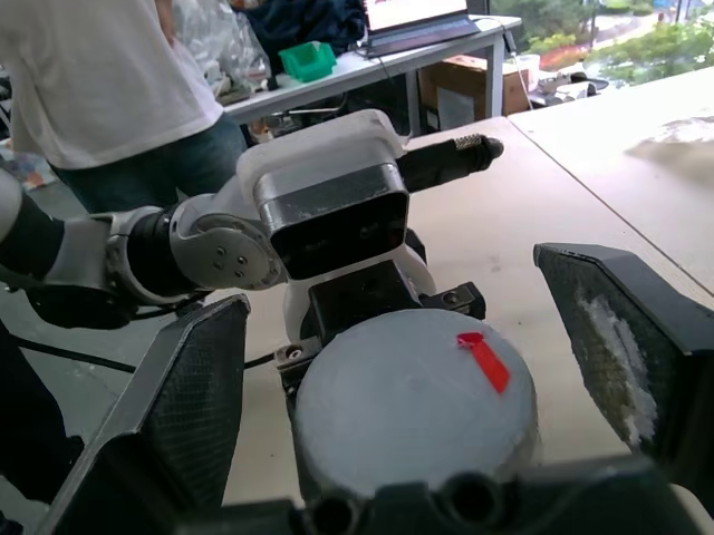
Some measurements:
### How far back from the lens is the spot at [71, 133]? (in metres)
0.898 metres

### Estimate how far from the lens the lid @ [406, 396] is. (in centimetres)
8.3 centimetres

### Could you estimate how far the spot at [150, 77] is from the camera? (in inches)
35.8 inches

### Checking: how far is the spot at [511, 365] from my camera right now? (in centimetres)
8.9 centimetres

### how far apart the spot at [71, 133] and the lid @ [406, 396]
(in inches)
41.5 inches

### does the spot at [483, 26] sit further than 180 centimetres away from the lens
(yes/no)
No

